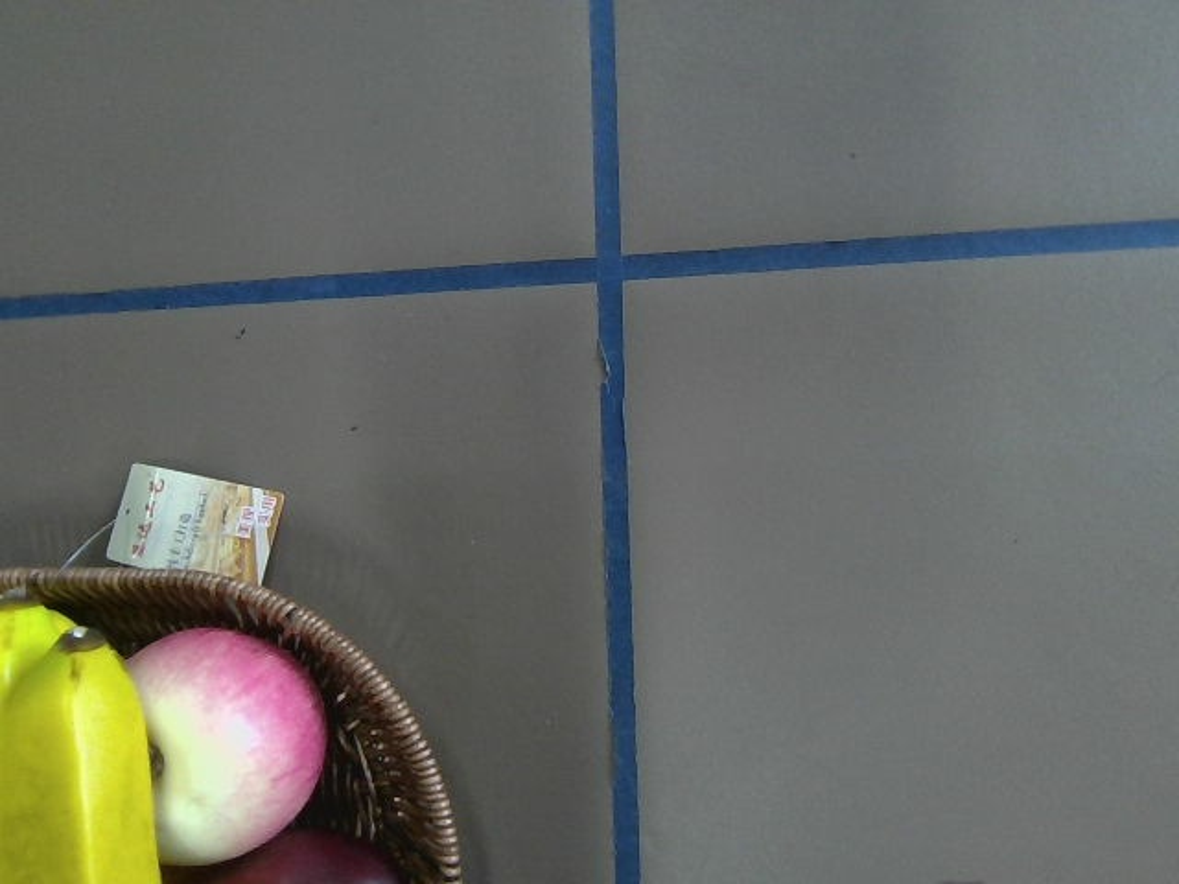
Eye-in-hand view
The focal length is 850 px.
10 cm of clearance, enough for the pink apple @ <212, 737>? (Y/N)
Y.

I'm curious how long the pink apple @ <212, 737> is. Measure in centimeters.
About 7.8 cm.

Range to the pink apple @ <212, 737>? Measure in centimeters.
About 28.2 cm.

